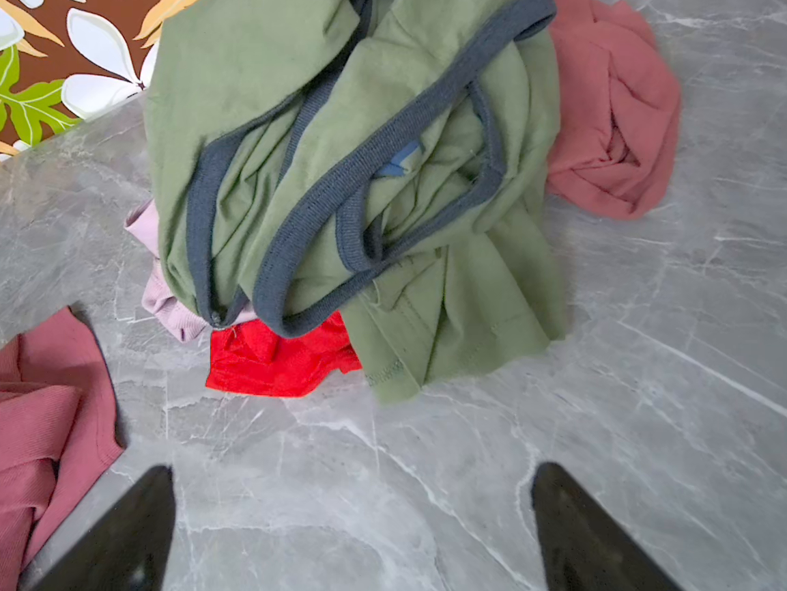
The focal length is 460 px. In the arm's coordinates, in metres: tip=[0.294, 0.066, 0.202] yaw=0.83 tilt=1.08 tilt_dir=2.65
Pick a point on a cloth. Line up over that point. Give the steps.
Cloth: pixel (620, 89)
Going straight down, the gripper lands at: (500, 513)
Gap right in the picture ≈ 0.117 m
Gap up in the picture ≈ 0.214 m
Picture right, in the arm's axes = (cos(yaw), sin(yaw)) = (cos(0.83), sin(0.83)) = (0.675, 0.738)
Picture up, in the arm's axes = (-sin(yaw), cos(yaw)) = (-0.738, 0.675)
Move = gap right · picture right + gap up · picture up = 0.117 · (0.675, 0.738) + 0.214 · (-0.738, 0.675) = (-0.079, 0.231) m
New position = tip + move = (0.294, 0.066) + (-0.079, 0.231) = (0.215, 0.297) m
Length of the move = √((-0.079)² + 0.231²) = 0.244 m
Lined up to begin with (within 0.02 m)? 0.244 ≥ 0.02, so no
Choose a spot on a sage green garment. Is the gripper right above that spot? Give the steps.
Sage green garment: pixel (461, 308)
Going straight down, the gripper lands at: (500, 513)
Gap right in the picture ≈ 0.001 m
Gap up in the picture ≈ 0.093 m
Picture right, in the arm's axes = (cos(yaw), sin(yaw)) = (cos(0.83), sin(0.83)) = (0.675, 0.738)
Picture up, in the arm's axes = (-sin(yaw), cos(yaw)) = (-0.738, 0.675)
Move = gap right · picture right + gap up · picture up = 0.001 · (0.675, 0.738) + 0.093 · (-0.738, 0.675) = (-0.068, 0.064) m
New position = tip + move = (0.294, 0.066) + (-0.068, 0.064) = (0.226, 0.130) m
Length of the move = √((-0.068)² + 0.064²) = 0.093 m
Lined up (within 0.02 m)? 0.093 ≥ 0.02, so no
